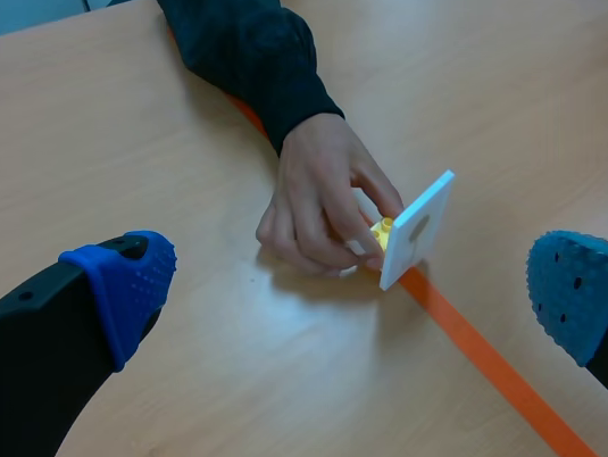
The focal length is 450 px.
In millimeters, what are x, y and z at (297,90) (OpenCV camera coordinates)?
(-5, -111, 358)

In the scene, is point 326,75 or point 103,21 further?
point 103,21

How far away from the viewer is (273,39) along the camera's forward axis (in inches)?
14.40

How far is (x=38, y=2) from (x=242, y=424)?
97.7 centimetres

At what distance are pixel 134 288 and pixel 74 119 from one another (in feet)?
1.286

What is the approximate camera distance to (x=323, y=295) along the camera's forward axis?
1.064 ft

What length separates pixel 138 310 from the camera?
0.323 feet

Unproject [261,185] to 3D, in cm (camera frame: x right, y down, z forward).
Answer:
(-3.5, -3.6, 38.1)

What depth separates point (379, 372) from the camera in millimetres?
292

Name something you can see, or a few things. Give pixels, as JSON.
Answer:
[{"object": "small yellow block", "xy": [382, 231]}]

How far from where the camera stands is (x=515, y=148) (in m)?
0.409

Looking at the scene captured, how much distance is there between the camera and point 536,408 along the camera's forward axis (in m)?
0.279

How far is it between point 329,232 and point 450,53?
30.6cm

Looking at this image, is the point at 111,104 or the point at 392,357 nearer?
the point at 392,357

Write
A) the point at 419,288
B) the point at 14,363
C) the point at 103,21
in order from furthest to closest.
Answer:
the point at 103,21
the point at 419,288
the point at 14,363

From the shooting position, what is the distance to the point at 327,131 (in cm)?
32.7

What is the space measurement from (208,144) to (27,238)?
0.536ft

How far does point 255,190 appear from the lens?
1.243 feet
